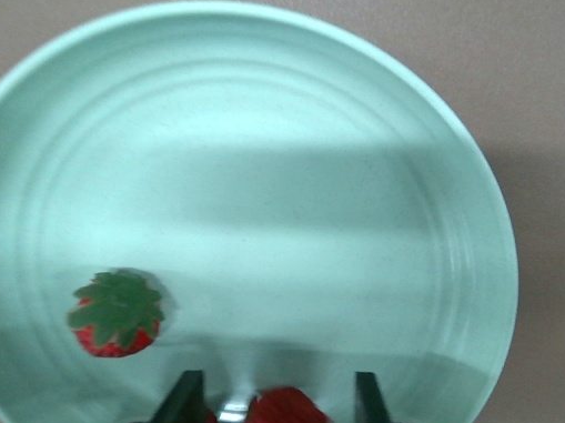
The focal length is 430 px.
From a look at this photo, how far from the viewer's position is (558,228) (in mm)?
156

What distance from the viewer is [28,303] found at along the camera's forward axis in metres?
0.17

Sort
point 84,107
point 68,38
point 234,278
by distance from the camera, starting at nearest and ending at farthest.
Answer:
1. point 68,38
2. point 84,107
3. point 234,278

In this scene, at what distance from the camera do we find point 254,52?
13.6 centimetres

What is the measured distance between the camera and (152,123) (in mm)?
154

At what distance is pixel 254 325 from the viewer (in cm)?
17.4

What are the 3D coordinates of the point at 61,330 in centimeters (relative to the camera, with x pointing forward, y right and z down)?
(17.8, -9.0, 4.9)

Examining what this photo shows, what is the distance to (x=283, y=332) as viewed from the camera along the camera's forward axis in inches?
6.85

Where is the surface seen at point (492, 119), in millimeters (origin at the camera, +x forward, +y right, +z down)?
(148, 74, -32)

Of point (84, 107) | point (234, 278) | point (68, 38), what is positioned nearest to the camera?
point (68, 38)

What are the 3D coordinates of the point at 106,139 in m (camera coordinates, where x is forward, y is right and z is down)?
(0.156, -0.062, -0.025)

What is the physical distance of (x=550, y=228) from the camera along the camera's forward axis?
157 mm

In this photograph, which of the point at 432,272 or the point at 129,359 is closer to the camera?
the point at 432,272

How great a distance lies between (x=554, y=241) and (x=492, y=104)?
2.30 inches

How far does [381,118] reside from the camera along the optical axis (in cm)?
14.3

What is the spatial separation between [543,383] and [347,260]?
10.3 cm

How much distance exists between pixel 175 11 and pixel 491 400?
19.1 cm

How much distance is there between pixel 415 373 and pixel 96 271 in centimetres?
13.4

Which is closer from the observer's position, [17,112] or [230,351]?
[17,112]

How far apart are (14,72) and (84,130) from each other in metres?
0.03

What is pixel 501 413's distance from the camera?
18.0 cm

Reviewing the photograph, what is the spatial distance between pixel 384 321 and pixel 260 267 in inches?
2.13
